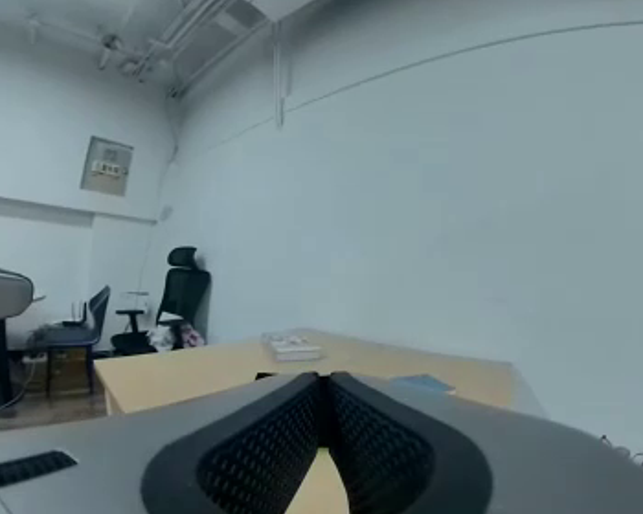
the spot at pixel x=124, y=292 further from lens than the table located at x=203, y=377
Yes
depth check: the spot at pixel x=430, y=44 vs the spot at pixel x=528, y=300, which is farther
The spot at pixel x=430, y=44
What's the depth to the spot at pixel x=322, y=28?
1.58 metres
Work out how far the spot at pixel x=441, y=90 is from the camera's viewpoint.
1.08 metres
